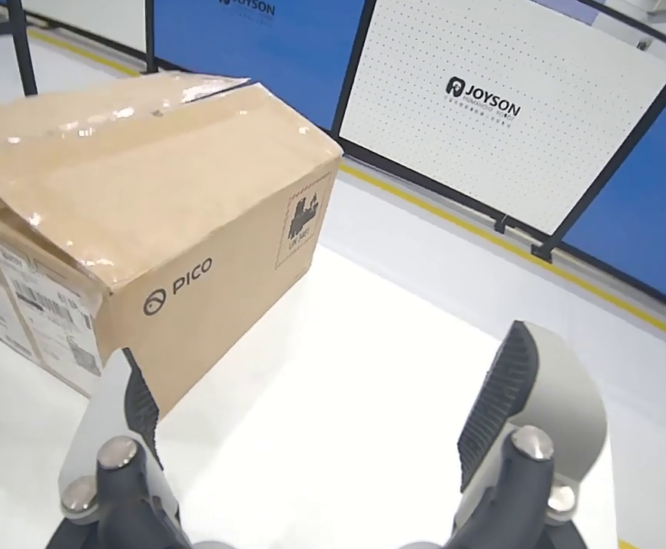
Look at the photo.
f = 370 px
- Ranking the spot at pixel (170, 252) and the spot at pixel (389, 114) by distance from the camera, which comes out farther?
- the spot at pixel (389, 114)
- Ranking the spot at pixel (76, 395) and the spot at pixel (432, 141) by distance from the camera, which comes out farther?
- the spot at pixel (432, 141)
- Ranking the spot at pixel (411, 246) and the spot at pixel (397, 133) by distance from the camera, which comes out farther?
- the spot at pixel (397, 133)
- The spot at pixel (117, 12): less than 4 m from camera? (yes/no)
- yes
